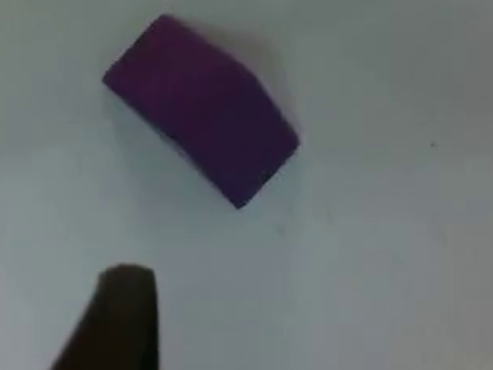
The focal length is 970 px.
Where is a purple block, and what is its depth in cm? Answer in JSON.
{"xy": [203, 112], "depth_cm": 28.7}
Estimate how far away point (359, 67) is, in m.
0.311
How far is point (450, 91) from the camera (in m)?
0.314
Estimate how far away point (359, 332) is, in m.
0.303
